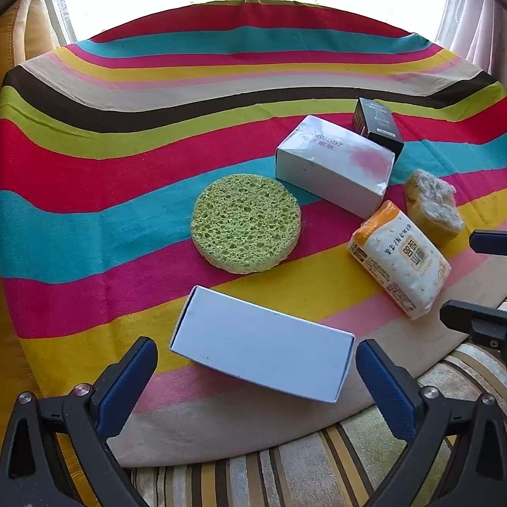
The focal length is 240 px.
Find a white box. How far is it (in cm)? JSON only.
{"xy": [250, 342], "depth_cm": 10.6}
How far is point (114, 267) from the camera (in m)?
0.17
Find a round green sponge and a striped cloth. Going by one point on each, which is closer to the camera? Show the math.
Round green sponge: at (245, 222), depth ≈ 16.2 cm
Striped cloth: at (115, 127), depth ≈ 21.4 cm
Depths: 16.2 < 21.4
Closer to the camera: round green sponge
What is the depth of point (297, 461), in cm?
10.8
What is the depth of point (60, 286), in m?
0.14
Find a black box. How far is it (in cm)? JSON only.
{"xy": [373, 122], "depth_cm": 17.9}
